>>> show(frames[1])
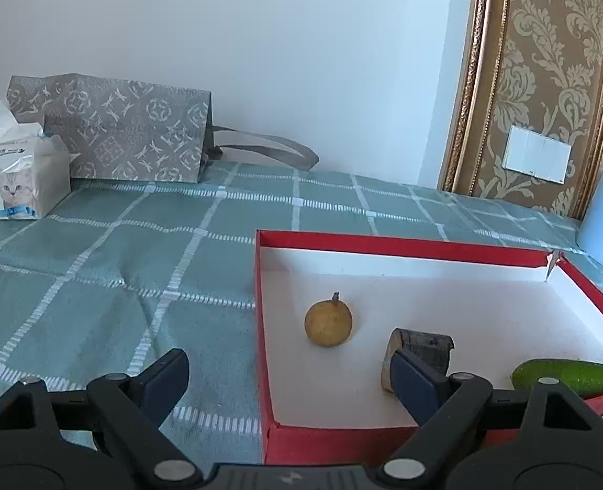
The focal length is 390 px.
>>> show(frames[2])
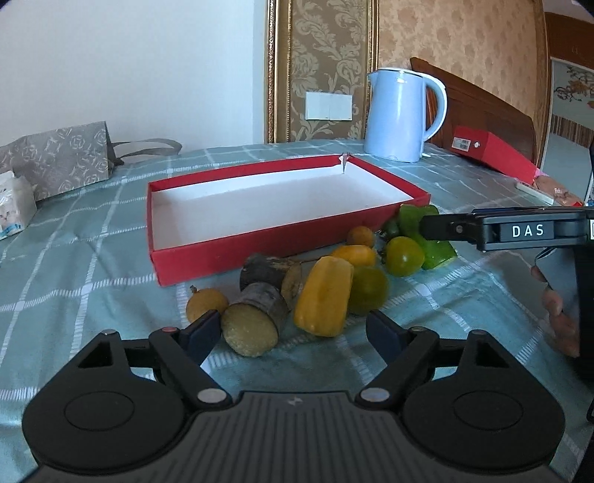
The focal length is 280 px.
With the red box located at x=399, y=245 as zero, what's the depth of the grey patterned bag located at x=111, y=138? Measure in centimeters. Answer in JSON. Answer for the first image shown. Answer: {"result_cm": 10.1}
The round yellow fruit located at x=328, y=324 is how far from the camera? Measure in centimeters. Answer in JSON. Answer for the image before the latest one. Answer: {"result_cm": 23.3}
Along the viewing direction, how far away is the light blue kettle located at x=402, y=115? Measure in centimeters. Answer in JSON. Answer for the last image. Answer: {"result_cm": 57.7}
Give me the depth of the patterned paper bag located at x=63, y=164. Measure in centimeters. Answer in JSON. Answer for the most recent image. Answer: {"result_cm": 37.0}
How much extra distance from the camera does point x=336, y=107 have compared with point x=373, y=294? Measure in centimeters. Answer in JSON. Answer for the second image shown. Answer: {"result_cm": 63.5}
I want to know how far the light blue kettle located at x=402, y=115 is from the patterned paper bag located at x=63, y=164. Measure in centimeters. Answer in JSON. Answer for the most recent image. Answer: {"result_cm": 74.4}
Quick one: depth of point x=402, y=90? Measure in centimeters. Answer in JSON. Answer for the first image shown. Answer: {"result_cm": 73.0}
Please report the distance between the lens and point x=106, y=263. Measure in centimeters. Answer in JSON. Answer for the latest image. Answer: {"result_cm": 22.6}
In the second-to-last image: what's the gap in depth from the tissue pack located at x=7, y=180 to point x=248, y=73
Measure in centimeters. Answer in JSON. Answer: {"result_cm": 39.4}
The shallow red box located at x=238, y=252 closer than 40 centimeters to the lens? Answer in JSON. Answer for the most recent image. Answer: {"result": true}
